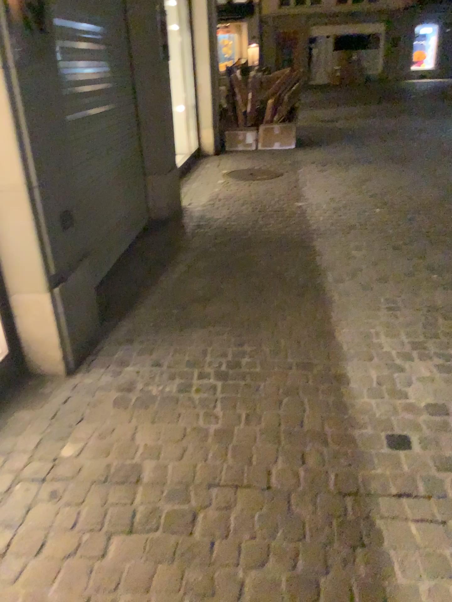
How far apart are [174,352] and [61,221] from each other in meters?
0.91

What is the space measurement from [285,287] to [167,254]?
1.07 metres

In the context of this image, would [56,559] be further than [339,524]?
No

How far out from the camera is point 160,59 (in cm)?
422

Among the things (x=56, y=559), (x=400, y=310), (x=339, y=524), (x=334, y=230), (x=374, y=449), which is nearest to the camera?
(x=56, y=559)

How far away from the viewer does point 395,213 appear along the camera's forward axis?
470 cm

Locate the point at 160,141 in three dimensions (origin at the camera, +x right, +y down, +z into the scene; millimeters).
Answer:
(-575, -1360, 4422)

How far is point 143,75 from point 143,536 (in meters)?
3.67

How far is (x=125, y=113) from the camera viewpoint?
4055mm

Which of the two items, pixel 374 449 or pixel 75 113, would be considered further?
pixel 75 113

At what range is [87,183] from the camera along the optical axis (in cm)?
321

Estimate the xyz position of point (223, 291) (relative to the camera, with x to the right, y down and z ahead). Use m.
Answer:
(-0.01, -0.02, 3.23)

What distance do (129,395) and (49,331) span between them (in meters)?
0.46

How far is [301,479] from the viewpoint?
177cm

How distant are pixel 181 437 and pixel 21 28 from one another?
5.59 ft

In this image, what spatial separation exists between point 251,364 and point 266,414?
39 centimetres

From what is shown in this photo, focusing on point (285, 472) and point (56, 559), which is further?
point (285, 472)

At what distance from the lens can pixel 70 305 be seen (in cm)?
245

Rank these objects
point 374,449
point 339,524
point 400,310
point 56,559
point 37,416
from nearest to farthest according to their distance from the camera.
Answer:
1. point 56,559
2. point 339,524
3. point 374,449
4. point 37,416
5. point 400,310

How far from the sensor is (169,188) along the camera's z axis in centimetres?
467

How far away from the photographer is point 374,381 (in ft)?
7.59

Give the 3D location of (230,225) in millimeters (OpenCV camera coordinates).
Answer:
(51, -618, 4488)

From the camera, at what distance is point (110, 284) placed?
335 cm
